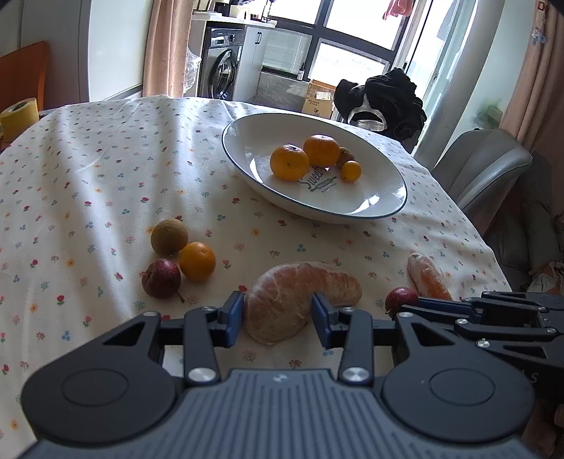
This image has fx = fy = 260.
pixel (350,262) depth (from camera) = 22 cm
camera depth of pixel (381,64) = 214 cm
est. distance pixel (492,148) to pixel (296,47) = 227 cm
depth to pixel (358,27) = 190 cm
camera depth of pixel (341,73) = 234 cm
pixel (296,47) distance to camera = 223 cm
